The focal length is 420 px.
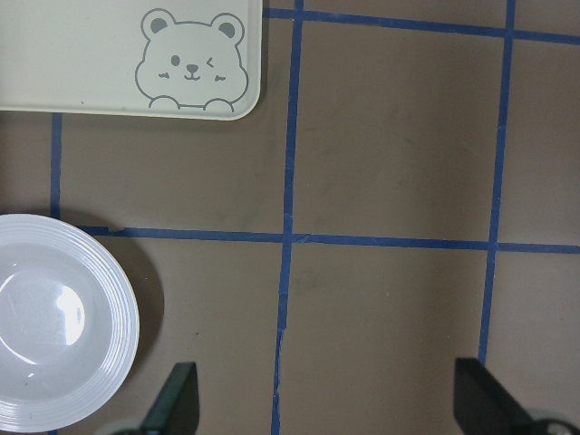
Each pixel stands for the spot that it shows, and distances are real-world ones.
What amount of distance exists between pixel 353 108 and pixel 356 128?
0.022 metres

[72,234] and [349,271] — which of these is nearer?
[72,234]

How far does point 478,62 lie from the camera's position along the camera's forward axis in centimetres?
46.5

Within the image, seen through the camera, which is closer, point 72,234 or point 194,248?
point 72,234

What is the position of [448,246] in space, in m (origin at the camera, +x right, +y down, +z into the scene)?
(0.178, 0.032, 0.480)

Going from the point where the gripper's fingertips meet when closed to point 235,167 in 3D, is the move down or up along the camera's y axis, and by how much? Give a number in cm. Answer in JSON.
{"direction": "up", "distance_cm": 11.2}

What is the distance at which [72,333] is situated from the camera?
44.6 cm

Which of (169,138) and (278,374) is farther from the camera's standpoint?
(278,374)

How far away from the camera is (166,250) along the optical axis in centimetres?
45.4

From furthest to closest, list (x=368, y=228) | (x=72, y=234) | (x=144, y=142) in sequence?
(x=368, y=228), (x=144, y=142), (x=72, y=234)

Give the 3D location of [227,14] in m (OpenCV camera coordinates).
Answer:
(-0.067, -0.211, 0.437)

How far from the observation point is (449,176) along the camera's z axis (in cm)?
47.4

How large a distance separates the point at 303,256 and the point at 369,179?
0.369 ft

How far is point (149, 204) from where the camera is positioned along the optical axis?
1.471 feet

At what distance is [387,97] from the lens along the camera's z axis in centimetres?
46.0

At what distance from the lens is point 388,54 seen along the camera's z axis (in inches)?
17.97

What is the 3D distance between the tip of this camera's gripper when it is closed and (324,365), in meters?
0.339

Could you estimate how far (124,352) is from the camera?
0.428 metres

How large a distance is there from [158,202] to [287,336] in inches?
8.07

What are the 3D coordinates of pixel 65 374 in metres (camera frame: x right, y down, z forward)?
(-0.238, 0.165, 0.442)

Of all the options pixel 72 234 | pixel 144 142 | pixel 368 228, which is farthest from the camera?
pixel 368 228

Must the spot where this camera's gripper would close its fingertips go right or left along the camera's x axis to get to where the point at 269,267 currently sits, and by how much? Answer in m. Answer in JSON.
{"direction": "left", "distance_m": 0.036}

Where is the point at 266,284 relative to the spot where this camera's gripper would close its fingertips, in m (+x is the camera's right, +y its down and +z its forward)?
(-0.039, 0.016, 0.306)

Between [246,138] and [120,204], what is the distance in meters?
0.150

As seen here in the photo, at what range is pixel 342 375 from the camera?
1.583ft

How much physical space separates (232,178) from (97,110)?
15.4cm

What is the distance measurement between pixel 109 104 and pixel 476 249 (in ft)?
1.413
